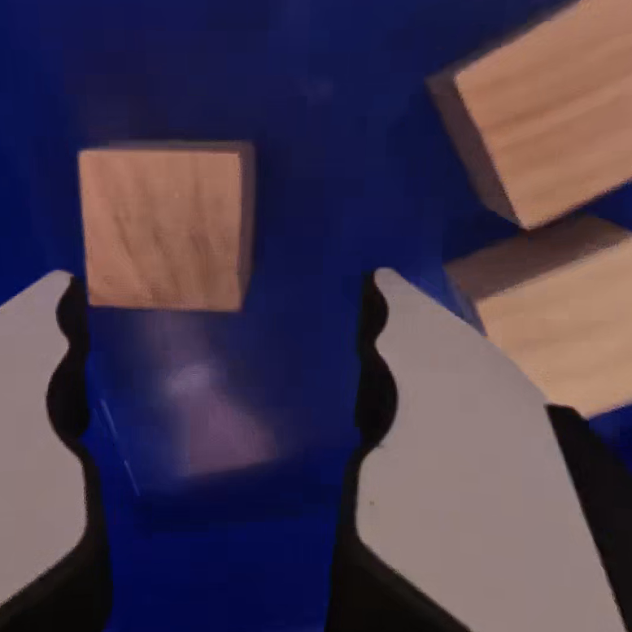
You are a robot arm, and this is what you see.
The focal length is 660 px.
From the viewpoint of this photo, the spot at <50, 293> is 109 mm away.
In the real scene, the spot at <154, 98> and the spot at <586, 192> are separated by 115 mm, point to point.
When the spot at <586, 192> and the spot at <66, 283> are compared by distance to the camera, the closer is the spot at <66, 283>.
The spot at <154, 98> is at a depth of 184 mm.
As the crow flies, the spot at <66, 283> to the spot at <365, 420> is 57 mm.
